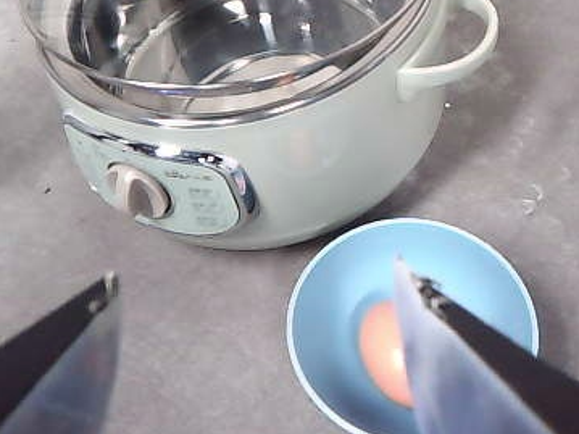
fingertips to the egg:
256 mm
